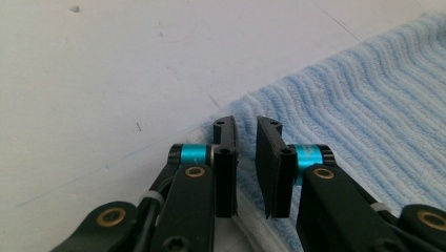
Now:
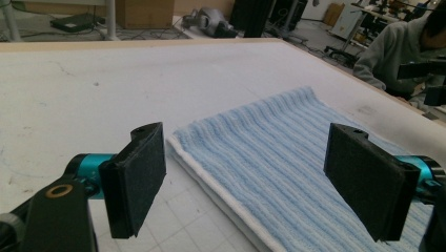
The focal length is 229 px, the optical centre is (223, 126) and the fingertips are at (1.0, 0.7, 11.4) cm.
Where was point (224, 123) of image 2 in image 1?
[299, 101]
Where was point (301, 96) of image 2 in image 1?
[432, 33]
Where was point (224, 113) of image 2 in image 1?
[300, 77]
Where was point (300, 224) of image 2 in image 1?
out of view
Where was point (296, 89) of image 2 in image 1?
[422, 20]
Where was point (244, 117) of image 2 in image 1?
[335, 84]
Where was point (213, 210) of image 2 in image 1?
out of view
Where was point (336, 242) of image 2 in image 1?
out of view
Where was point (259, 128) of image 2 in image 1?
[360, 106]
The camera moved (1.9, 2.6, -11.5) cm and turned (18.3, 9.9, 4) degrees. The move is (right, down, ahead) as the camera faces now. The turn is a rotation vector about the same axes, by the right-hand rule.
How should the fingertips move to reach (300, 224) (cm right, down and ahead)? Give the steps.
Same point in image 1: out of view, so can't triangulate
Depth by eye ≈ 18.1 cm
Right of the camera = (x − centre x) × depth / focal length = (300 − 223) × 18.1 / 229 = 6.1 cm
Down from the camera = (y − centre y) × depth / focal length = (224 − 126) × 18.1 / 229 = 7.7 cm
From the fingertips = (right, down, depth) − fingertips = (6.1, 7.7, 18.1) − (1.0, 0.7, 11.4) = (5.1, 7.0, 6.7) cm
If I closed now, would that point be between the fingertips? no
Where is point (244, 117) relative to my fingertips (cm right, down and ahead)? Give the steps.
Same point in image 1: (335, 84)
Lens distortion: small
With the camera's turn undone = (335, 84) rotated by (-18.3, -9.9, -4) degrees = (288, 152)
Parallax in x = 288 − 244 = 44 px
Pixels from centre = 288 − 223 = 65 px
Depth = (focal length × move right − pixels from centre × move ahead) / parallax = (229 × 1.9 − 65 × (-11.5)) / 44 = (435.1 − (-747.5)) / 44 = 1182.6 / 44 = 26.9 cm
Right of the camera = (x − centre x) × depth / focal length = (244 − 223) × 26.9 / 229 = 2.5 cm
Down from the camera = (y − centre y) × depth / focal length = (117 − 126) × 26.9 / 229 = -1.1 cm
From the fingertips = (right, down, depth) − fingertips = (2.5, -1.1, 26.9) − (1.0, 0.7, 11.4) = (1.5, -1.8, 15.5) cm
If I closed now, would that point be between the fingertips? no
